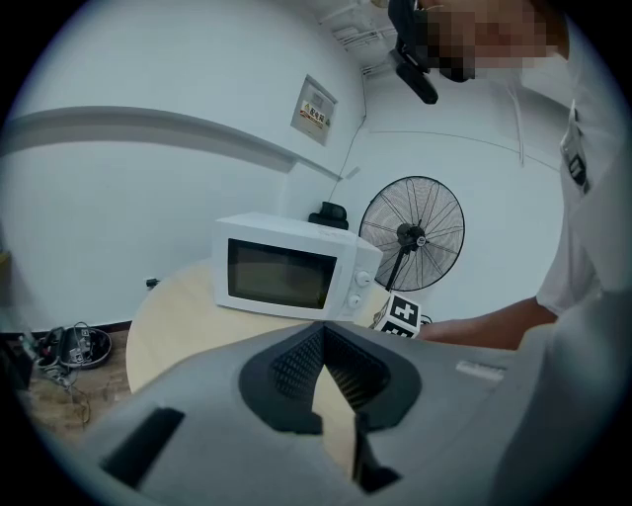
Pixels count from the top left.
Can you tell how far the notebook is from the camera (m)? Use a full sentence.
I don't see any notebook in this image.
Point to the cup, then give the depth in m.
The camera can't see the cup from here.
